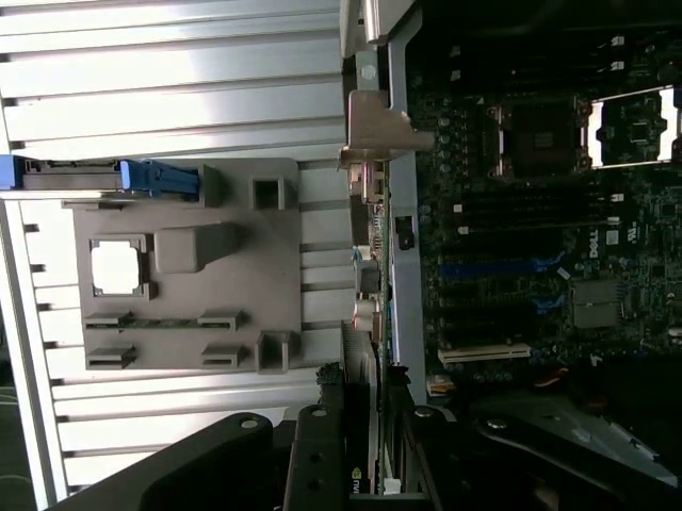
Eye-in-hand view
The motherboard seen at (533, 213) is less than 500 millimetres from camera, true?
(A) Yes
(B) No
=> (A)
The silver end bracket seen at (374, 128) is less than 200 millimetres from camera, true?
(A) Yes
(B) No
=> (A)
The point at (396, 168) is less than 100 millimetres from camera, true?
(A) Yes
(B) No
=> (B)
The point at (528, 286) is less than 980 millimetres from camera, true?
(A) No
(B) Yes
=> (B)
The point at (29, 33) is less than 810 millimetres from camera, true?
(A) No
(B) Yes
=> (B)
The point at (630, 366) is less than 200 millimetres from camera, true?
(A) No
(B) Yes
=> (A)
